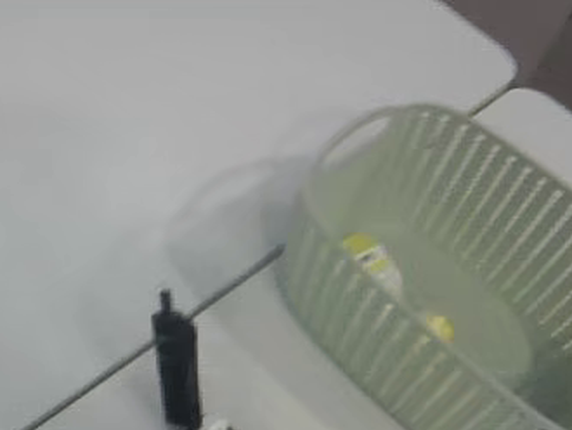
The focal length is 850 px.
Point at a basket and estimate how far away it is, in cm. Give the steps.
Pixel: (569, 342)
Edge pixels: (386, 409), (569, 187)
Size in the image = sqrt((569 - 386)**2 + (409 - 187)**2) = 288 px
Real size ~ 17.1 cm
Distance from the camera = focal length * real size / size in the image = 850 * 17.1 / 288 = 50.5 cm
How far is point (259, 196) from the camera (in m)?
0.558
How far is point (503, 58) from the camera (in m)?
0.726
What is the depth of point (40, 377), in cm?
44.1
